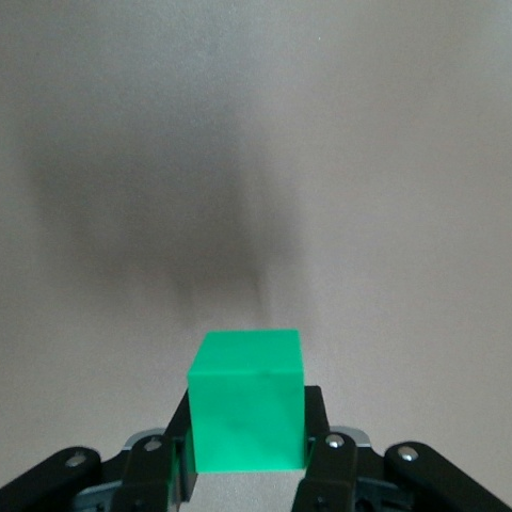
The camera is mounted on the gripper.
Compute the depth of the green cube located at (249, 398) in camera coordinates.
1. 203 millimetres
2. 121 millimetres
2

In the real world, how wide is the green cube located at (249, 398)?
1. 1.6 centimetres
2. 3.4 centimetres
2

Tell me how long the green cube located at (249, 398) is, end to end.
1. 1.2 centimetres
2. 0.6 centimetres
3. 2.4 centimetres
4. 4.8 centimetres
4

